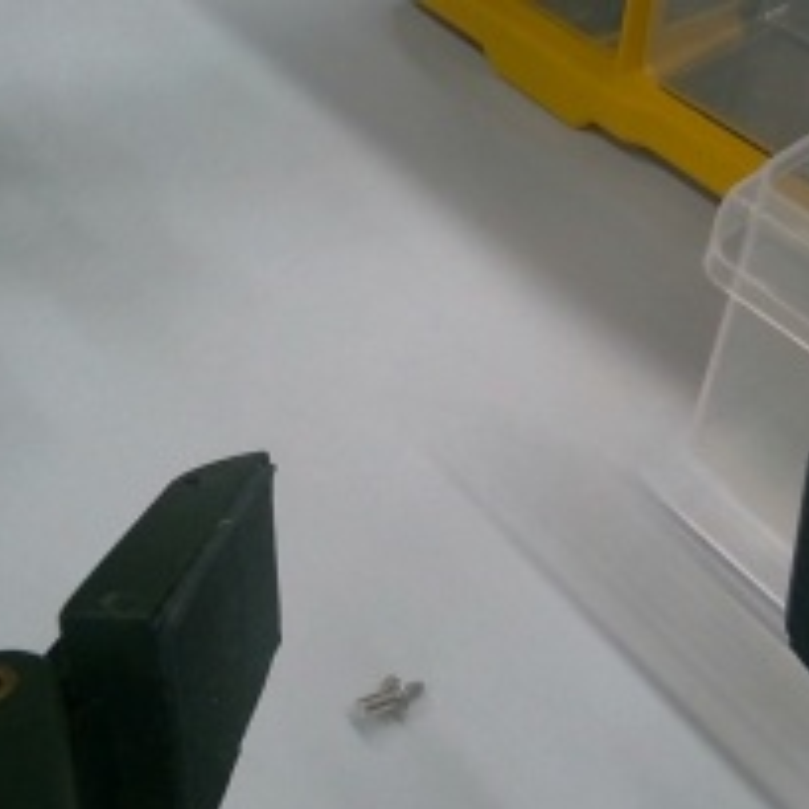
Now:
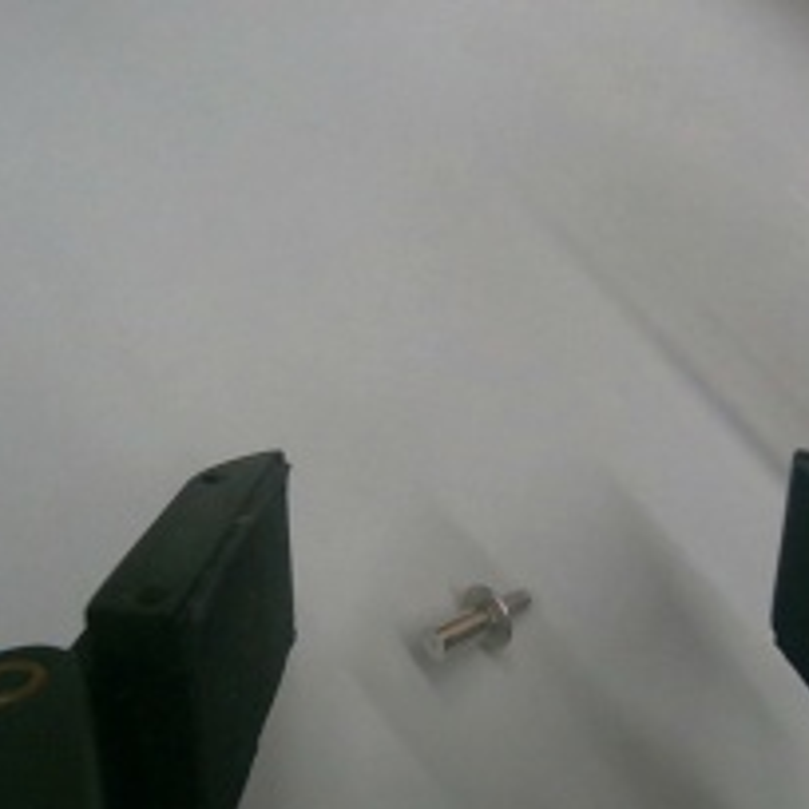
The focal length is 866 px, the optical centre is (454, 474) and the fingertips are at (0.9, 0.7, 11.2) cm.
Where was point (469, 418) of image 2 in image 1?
[385, 580]
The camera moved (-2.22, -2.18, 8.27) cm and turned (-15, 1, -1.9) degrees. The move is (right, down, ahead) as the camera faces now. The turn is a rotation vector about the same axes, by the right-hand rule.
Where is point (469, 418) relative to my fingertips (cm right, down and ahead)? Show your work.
Match in image 1: (385, 580)
Lens distortion: small
Corrected for the turn = (385, 580) rotated by (15, -1, 1.9) degrees = (370, 349)
Parallax in x = 370 - 469 = -99 px
Pixels from centre = 370 - 454 = -84 px
Depth = (focal length * move right - pixels from centre * move ahead) / parallax = (866 * (-2.22) - (-84) * 8.27) / (-99) = (-1922.52 - (-694.68)) / (-99) = -1227.84 / (-99) = 12.4 cm
Right of the camera = (x - centre x) * depth / focal length = (469 - 454) * 12.4 / 866 = 0.2 cm
Down from the camera = (y - centre y) * depth / focal length = (418 - 474) * 12.4 / 866 = -0.8 cm
From the fingertips = (right, down, depth) - fingertips = (0.2, -0.8, 12.4) - (0.9, 0.7, 11.2) = (-0.7, -1.5, 1.2) cm
Between the fingers? maybe
